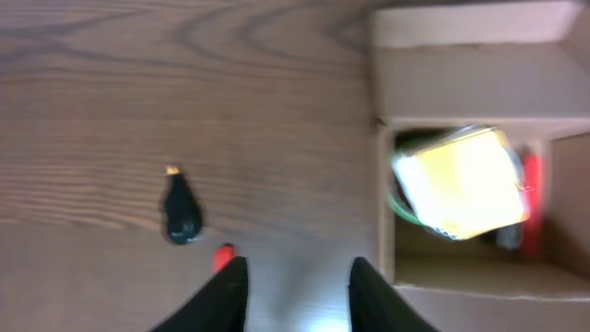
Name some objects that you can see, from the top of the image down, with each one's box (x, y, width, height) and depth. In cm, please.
1. cardboard box: [372, 1, 218, 301], 29.2 cm
2. red cylindrical object: [520, 152, 24, 107], 31.9 cm
3. small black bottle: [163, 166, 40, 79], 36.1 cm

